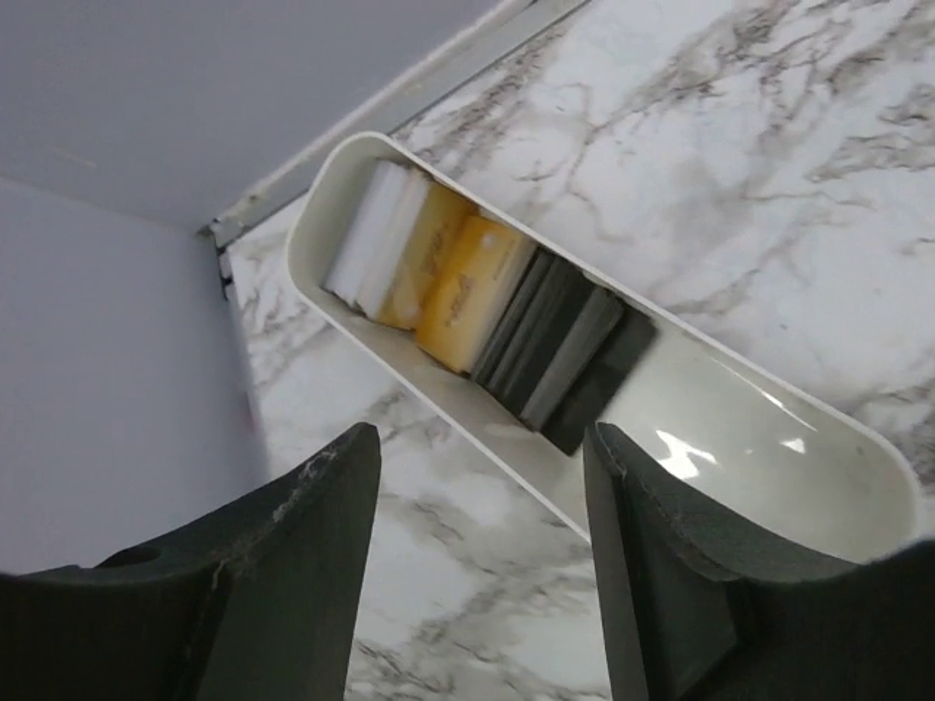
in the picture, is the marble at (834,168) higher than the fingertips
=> yes
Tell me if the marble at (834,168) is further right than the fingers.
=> yes
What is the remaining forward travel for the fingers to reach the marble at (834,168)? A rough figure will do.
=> around 19 centimeters
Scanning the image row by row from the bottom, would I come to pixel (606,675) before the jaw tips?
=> yes
